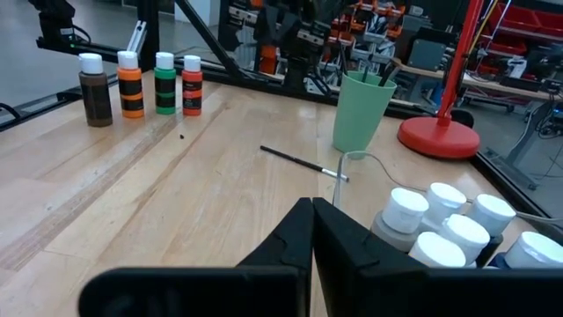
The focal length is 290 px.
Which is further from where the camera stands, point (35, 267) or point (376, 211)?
point (376, 211)

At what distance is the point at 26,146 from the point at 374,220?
41.8 centimetres

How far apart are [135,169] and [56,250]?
0.13 metres

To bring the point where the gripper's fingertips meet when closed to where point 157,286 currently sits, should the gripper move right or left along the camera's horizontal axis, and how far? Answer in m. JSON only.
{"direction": "left", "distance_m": 0.026}

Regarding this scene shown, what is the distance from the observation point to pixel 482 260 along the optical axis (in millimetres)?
217

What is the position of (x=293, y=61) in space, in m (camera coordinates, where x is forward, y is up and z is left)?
(0.681, 0.237, -0.026)

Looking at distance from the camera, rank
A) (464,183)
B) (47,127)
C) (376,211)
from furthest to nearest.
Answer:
(464,183) > (47,127) > (376,211)

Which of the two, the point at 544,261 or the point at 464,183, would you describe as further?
the point at 464,183

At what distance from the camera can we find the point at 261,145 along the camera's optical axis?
1.493 feet

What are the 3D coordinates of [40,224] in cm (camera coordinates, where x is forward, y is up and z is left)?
(25.8, -5.8, 22.1)

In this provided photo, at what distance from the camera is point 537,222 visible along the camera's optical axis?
384mm

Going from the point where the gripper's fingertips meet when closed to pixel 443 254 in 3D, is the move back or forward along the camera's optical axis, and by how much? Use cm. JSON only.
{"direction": "forward", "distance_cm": 6.3}

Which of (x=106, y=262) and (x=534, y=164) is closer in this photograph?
(x=106, y=262)

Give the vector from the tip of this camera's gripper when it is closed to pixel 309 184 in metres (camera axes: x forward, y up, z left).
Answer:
(0.283, -0.014, -0.026)

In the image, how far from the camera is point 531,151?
303.2 cm

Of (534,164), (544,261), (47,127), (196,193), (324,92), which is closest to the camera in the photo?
(544,261)

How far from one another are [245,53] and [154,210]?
257.6cm

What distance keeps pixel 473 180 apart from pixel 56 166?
24.09 inches

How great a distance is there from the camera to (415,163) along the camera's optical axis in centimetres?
50.4

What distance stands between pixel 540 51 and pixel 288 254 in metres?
4.93

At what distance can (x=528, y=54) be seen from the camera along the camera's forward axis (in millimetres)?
3551

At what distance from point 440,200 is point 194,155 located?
12.21 inches

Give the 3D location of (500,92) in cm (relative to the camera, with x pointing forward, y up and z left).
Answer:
(203.3, 48.8, -156.5)

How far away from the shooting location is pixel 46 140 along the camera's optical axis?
0.37m

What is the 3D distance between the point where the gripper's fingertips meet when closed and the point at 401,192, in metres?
0.13

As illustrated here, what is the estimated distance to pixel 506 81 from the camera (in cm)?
208.6

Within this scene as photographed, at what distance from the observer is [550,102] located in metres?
2.11
